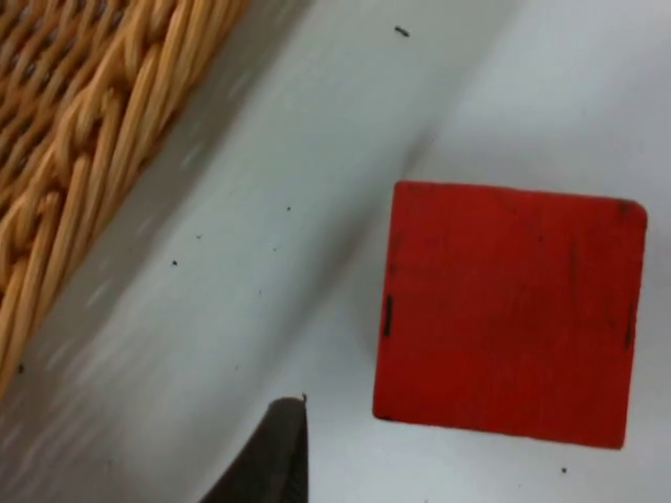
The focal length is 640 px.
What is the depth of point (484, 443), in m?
0.17
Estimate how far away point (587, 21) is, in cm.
17.1
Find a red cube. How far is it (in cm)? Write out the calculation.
Position in the image: (509, 314)
Edge pixels: (383, 299), (634, 326)
Size in the image = √((634 - 383)² + (326 - 299)²) = 252 px
Physical size ≈ 4.8 cm
Distance from the camera = focal length · physical size / size in the image = 640 · 4.8 / 252 = 12.2 cm
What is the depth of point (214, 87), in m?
0.18
